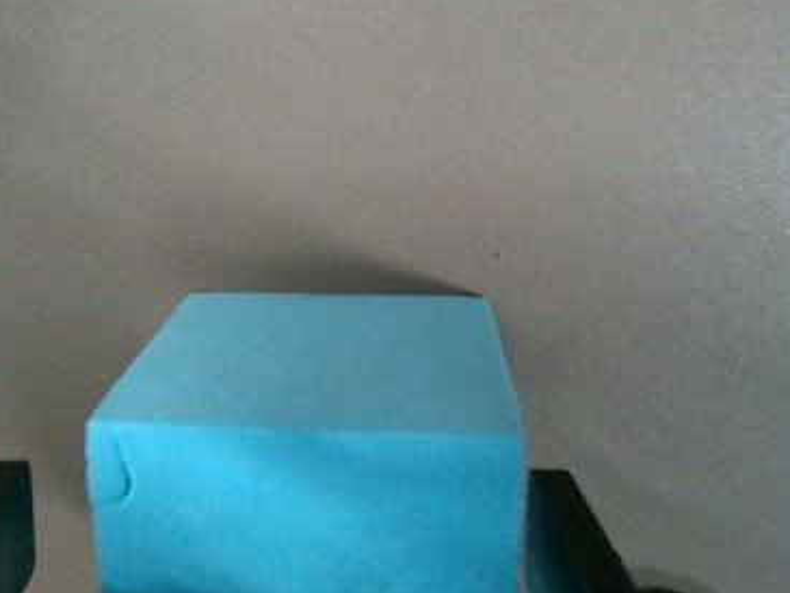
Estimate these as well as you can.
<question>Move the jaws to point at the light blue block: how far each way in mm? Roughly is fine.</question>
<answer>7 to the right and 30 up</answer>
<question>From where this photo was taken, how far away is the light blue block in mm? Roughly is fine.</question>
<answer>115</answer>
